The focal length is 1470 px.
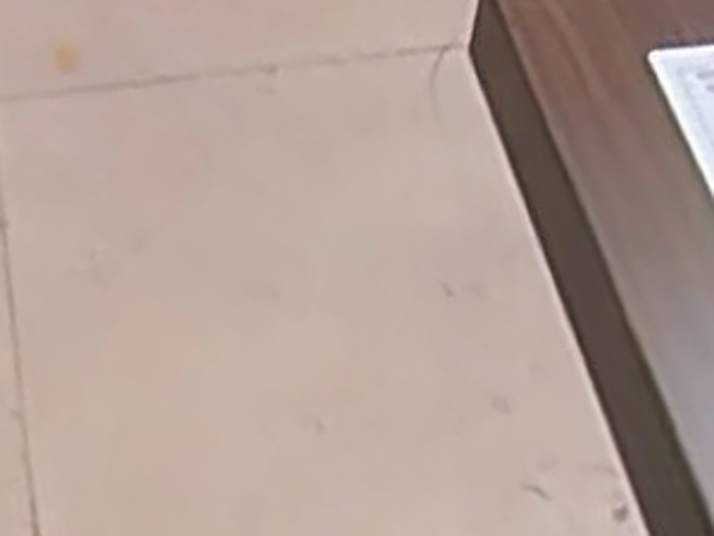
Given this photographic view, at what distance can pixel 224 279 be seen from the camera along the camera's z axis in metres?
1.542

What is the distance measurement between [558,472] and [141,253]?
494 mm

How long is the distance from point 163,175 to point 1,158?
0.596ft

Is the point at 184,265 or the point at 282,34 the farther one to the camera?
the point at 282,34

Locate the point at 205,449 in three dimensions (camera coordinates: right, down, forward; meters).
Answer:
(-0.145, 0.174, 1.402)

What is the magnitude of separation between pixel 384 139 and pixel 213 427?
16.49 inches

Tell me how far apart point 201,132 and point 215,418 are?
0.392 meters

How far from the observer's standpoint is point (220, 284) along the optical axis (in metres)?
1.541

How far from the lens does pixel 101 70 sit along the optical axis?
1727mm

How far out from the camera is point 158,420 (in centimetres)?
141.8

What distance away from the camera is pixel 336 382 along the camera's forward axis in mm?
1451

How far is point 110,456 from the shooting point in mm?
1385

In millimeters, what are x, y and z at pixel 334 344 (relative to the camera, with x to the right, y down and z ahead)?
(-23, 77, 1483)

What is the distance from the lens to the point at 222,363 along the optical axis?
4.831 ft

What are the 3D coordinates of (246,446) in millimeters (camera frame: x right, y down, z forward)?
(-107, 172, 1409)

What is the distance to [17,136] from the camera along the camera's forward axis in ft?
5.518

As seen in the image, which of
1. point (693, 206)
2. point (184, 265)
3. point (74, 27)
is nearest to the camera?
point (693, 206)

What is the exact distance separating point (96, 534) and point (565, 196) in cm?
94.6

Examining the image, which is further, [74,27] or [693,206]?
[74,27]

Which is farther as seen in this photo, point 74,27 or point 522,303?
point 74,27

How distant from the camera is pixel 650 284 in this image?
44.4cm

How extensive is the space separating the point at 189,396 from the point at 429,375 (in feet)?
0.778

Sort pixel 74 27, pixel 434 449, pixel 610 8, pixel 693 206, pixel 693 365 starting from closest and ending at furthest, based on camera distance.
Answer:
1. pixel 693 365
2. pixel 693 206
3. pixel 610 8
4. pixel 434 449
5. pixel 74 27
